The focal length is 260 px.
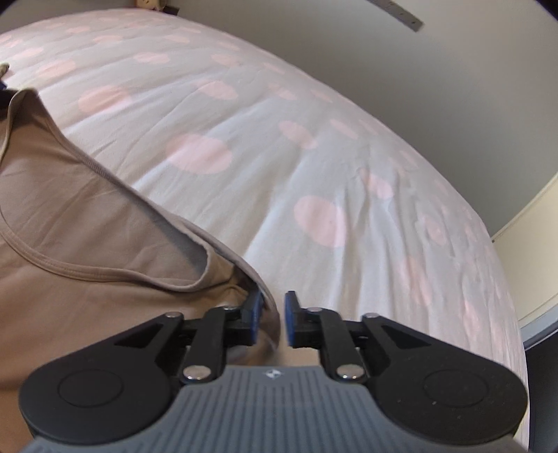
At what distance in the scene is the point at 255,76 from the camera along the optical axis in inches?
17.05

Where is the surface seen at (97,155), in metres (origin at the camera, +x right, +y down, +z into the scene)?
(-0.142, -0.061, 0.164)

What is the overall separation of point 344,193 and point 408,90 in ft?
4.47

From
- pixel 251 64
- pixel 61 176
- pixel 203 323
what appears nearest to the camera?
pixel 203 323

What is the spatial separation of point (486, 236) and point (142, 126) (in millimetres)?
892

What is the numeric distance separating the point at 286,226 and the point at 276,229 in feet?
0.04

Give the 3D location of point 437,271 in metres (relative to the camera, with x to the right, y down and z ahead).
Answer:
(0.213, 0.052, 0.292)

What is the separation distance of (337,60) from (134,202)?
150.2 cm

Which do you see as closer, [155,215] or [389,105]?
[155,215]

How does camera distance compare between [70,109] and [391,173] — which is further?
[391,173]

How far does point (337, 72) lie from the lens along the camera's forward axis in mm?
1257

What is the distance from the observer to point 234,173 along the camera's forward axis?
0.731 feet

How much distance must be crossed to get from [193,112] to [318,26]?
4.546 ft

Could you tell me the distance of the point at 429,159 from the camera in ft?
4.52

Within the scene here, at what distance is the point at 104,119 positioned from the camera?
18.9 centimetres

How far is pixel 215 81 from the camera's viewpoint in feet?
1.11

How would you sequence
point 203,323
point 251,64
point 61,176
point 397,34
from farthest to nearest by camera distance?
point 397,34 → point 251,64 → point 61,176 → point 203,323

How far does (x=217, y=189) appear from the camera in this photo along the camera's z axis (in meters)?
0.20

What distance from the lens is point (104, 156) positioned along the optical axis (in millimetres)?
166

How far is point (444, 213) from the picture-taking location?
0.46 m

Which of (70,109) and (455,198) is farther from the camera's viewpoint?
(455,198)

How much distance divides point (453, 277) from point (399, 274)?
0.471ft

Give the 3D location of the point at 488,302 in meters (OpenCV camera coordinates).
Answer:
(0.382, 0.127, 0.337)
